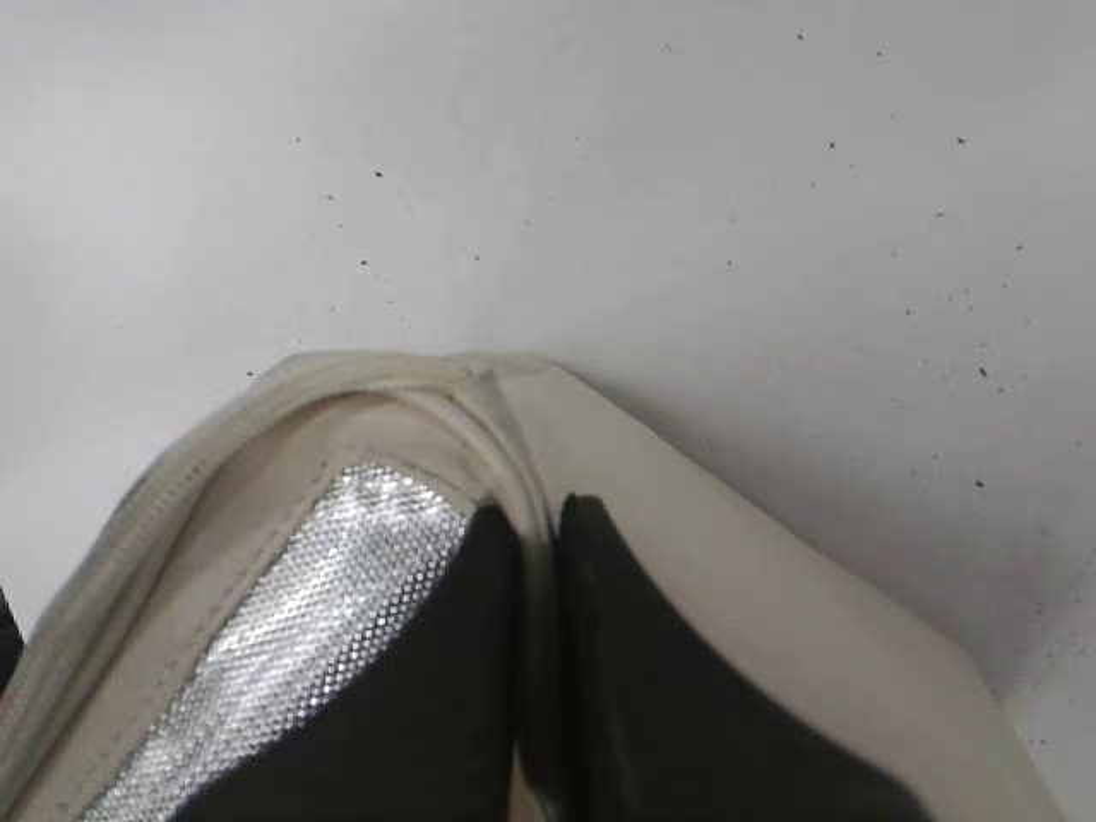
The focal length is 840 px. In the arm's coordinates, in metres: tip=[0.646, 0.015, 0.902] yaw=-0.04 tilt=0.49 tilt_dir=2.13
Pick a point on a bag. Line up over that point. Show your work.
Bag: at (531, 600)
Going straight down, the gripper lands at: (635, 475)
Offset right in the picture ≈ 0.004 m
Offset up in the picture ≈ -0.001 m
Picture right, in the arm's axes = (cos(yaw), sin(yaw)) = (cos(-0.04), sin(-0.04)) = (0.999, -0.040)
Picture up, in the arm's axes = (-sin(yaw), cos(yaw)) = (0.040, 0.999)
Move = offset right × picture right + offset up × picture up = 0.004 × (0.999, -0.040) + (-0.001) × (0.040, 0.999) = (0.004, -0.001) m
New position = tip + move = (0.646, 0.015) + (0.004, -0.001) = (0.650, 0.014) m
Distance to move = √(0.004² + (-0.001)²) = 0.004 m
Lined up before the move (within 0.02 m)? 0.004 < 0.02, so yes
